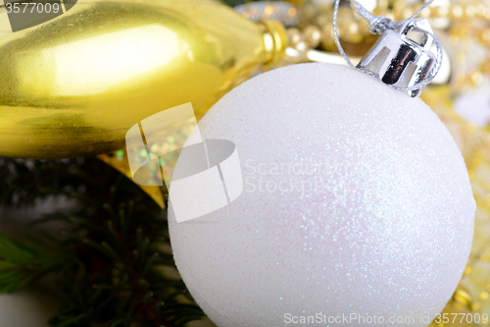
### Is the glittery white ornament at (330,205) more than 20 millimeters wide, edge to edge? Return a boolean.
True

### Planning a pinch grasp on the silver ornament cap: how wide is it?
Around 14 millimeters, I'd say.

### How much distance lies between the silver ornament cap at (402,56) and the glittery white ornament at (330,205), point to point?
About 35 millimeters.

